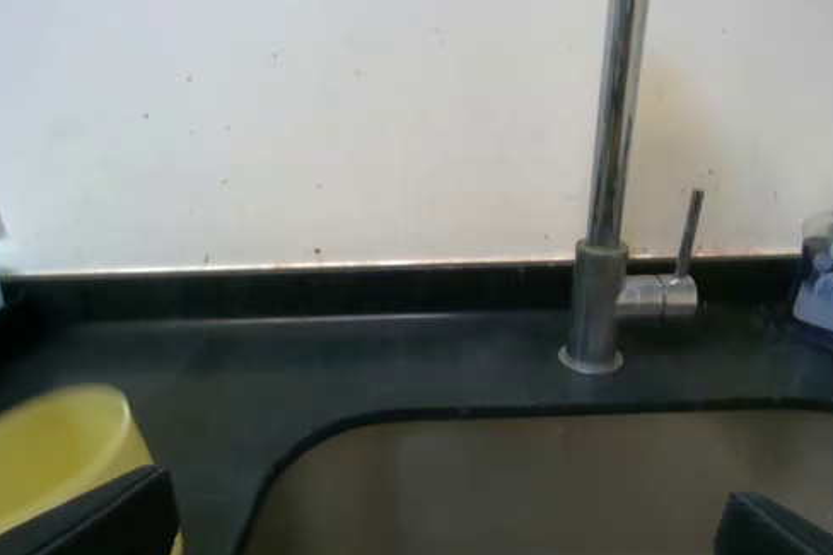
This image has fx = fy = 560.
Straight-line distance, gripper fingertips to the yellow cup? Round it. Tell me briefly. The fingertips are 22 cm from the yellow cup.
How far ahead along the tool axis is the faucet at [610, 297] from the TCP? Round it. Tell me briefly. Around 24 cm to go.
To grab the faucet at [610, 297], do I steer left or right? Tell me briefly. Right, as far as I can tell.
